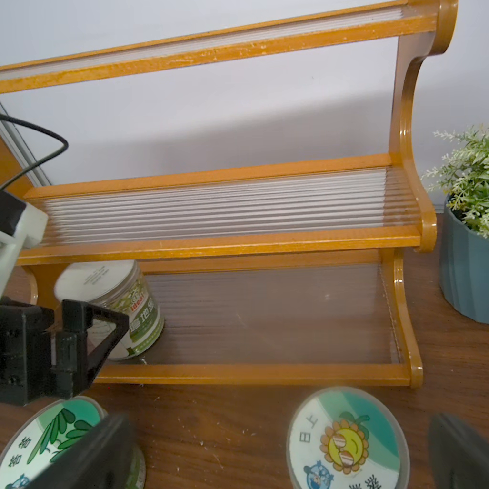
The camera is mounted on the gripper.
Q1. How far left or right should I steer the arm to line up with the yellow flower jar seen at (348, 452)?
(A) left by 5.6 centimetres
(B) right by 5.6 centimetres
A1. B

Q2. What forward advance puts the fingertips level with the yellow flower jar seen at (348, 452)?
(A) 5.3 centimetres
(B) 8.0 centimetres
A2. B

